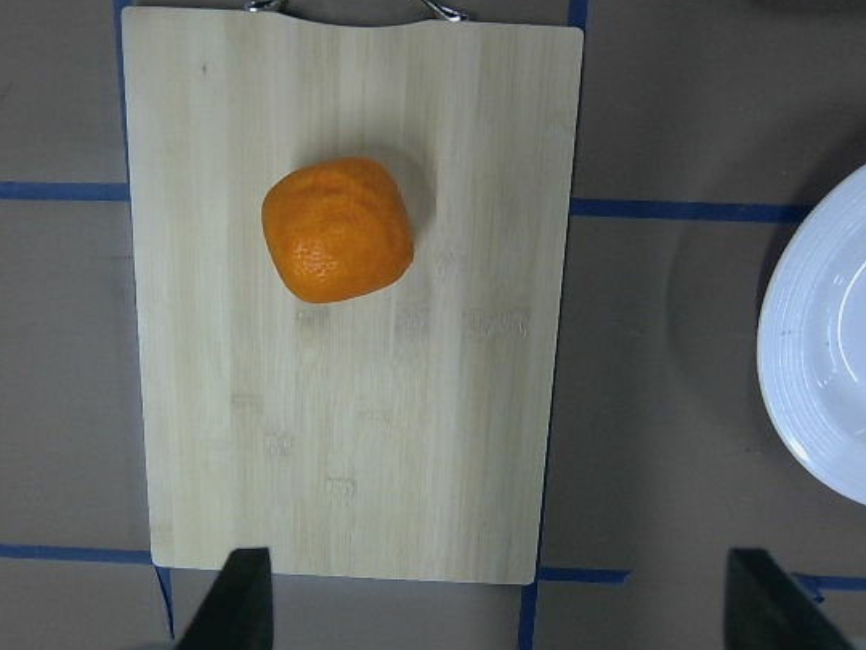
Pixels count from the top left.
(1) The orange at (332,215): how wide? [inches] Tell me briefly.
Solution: The breadth of the orange at (332,215) is about 2.7 inches.
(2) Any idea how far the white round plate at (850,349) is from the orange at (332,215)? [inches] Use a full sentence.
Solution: The real-world distance between the white round plate at (850,349) and the orange at (332,215) is approximately 12.1 inches.
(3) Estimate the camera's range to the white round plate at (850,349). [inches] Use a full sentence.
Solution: The white round plate at (850,349) lies at roughly 16.9 inches from the camera.
